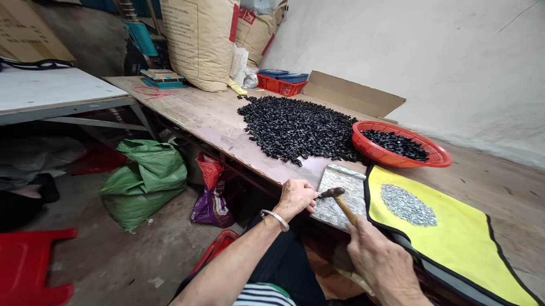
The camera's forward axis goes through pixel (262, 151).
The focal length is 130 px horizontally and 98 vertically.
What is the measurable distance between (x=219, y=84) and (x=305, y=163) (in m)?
0.784

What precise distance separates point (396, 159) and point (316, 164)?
22.7cm

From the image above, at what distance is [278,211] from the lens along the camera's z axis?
236mm

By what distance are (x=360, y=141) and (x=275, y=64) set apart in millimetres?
1014

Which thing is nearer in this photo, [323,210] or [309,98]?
[323,210]

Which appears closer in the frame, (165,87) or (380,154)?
(380,154)

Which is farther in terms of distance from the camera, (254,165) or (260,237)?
(254,165)

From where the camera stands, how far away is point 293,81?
835mm

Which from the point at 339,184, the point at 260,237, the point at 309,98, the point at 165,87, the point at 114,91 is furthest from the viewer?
the point at 309,98

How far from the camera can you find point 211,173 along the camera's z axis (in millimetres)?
540

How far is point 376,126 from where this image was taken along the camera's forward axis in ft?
1.889

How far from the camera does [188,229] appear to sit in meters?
0.824

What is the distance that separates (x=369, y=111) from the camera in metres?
0.911

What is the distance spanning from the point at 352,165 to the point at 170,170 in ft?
2.702

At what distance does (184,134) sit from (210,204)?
520mm

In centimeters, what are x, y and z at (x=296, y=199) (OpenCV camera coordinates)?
(6.3, 11.6, 24.7)

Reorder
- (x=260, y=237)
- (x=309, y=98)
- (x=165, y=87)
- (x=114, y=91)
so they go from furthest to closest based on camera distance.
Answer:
(x=309, y=98)
(x=165, y=87)
(x=114, y=91)
(x=260, y=237)

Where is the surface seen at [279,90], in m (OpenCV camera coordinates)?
(0.123, -0.570, 0.942)

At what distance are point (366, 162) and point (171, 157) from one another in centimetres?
82.4

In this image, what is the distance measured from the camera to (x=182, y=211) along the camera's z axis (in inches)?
36.11

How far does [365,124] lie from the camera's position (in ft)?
1.837

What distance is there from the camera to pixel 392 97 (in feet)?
2.618

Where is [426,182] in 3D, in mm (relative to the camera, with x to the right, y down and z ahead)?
(559, 136, 455)
